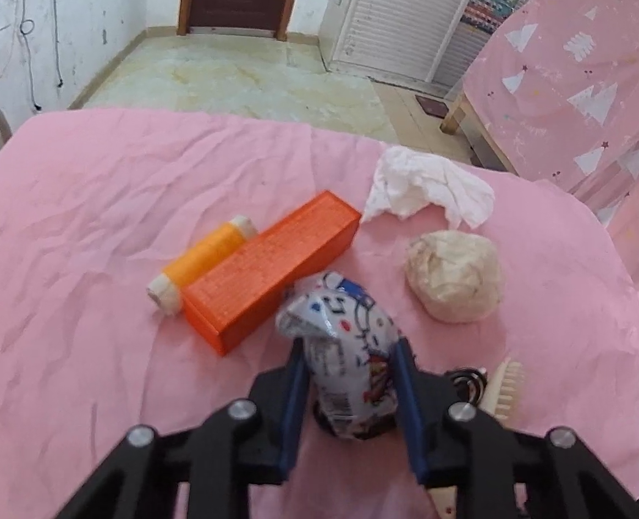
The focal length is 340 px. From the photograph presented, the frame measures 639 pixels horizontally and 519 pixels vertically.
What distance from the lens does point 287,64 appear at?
2.075m

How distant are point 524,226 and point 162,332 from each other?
0.856 feet

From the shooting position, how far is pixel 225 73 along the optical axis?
184.2 cm

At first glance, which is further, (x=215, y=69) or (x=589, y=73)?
(x=215, y=69)

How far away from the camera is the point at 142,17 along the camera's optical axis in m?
1.879

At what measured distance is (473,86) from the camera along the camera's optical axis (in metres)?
1.608

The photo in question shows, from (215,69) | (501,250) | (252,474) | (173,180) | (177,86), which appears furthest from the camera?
(215,69)

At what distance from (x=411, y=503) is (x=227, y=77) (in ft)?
7.162

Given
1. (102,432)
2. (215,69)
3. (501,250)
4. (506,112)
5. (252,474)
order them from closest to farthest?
(252,474)
(102,432)
(501,250)
(506,112)
(215,69)

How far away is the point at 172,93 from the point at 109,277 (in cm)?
189.3

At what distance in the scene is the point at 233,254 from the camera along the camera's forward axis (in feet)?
0.444

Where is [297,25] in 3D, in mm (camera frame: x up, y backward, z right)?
(1940, -2325, -226)

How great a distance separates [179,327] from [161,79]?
211.4cm

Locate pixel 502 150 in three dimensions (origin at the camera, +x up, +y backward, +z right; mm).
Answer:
(554, -1453, 900)

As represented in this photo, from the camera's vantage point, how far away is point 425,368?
149mm

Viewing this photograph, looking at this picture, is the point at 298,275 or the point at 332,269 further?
the point at 332,269

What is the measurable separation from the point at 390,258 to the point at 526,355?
10.0 cm

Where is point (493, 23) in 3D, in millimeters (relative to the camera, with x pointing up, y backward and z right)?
(1787, -1816, 1238)

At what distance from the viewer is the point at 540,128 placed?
4.044 feet

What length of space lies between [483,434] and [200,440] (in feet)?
0.214

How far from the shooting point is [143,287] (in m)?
0.141

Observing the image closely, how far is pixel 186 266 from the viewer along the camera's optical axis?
0.436 feet

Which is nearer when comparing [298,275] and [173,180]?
[298,275]
